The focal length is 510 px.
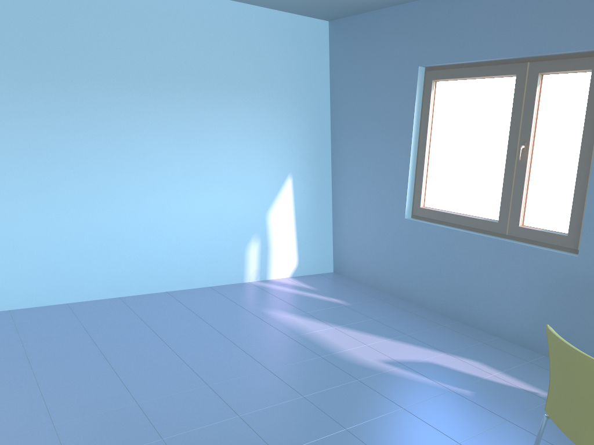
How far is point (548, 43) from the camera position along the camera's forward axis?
3319 mm

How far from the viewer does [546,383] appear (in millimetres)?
3058

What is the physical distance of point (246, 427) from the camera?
2.44m

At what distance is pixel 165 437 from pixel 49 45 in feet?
9.48

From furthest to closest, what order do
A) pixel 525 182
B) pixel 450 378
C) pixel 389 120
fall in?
pixel 389 120
pixel 525 182
pixel 450 378

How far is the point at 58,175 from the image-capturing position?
377 cm

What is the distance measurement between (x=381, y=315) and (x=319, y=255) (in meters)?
1.25

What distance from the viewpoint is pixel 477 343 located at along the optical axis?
361 cm

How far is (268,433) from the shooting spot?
7.86ft

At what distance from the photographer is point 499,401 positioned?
9.23 feet

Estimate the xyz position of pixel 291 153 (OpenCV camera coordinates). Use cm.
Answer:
(-5, -66, 493)

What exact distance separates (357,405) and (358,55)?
3295 mm

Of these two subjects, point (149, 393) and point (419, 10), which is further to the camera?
point (419, 10)

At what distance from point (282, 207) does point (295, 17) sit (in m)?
1.82

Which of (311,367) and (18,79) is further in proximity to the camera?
(18,79)

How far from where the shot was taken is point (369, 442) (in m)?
2.37

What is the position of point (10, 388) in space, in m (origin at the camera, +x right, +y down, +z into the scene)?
(-1.49, 0.86, 2.67)

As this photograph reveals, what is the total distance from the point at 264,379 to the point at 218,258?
1.83 metres

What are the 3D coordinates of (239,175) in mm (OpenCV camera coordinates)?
(-518, -424, 4616)

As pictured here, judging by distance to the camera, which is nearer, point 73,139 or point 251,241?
point 73,139

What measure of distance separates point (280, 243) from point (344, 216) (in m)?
0.71

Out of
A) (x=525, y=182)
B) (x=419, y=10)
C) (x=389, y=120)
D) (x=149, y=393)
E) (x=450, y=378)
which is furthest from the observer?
(x=389, y=120)

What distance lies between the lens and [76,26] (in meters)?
3.80
